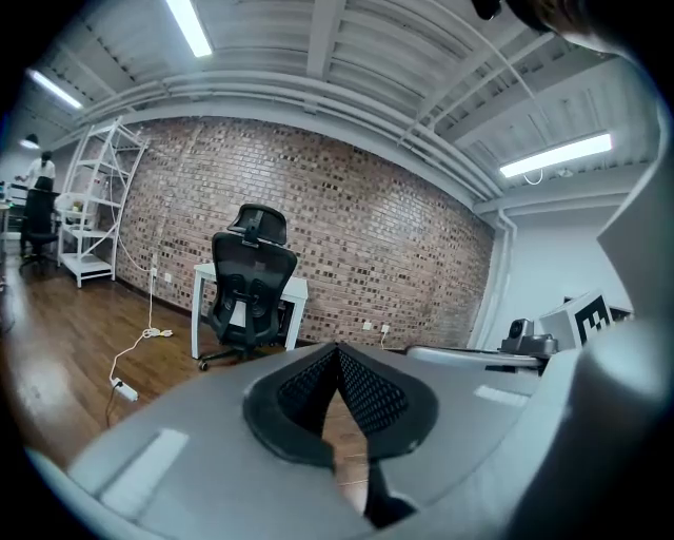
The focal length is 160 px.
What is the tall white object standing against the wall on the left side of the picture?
A white shelving unit
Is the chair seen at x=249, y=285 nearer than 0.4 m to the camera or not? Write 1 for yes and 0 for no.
0
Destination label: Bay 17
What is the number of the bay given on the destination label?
17
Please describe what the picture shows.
A fisheye view past a black gripper shows a room with a brick wall, a wooden floor, a black office chair at a white desk, and a white shelving unit.
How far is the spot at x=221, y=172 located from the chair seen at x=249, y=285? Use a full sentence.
The segment joining the spot at x=221, y=172 and the chair seen at x=249, y=285 has a length of 1.35 m.
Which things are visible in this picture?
Office chairs, desk, shelving unit, brick wall, power strip, ceiling lights, gripper
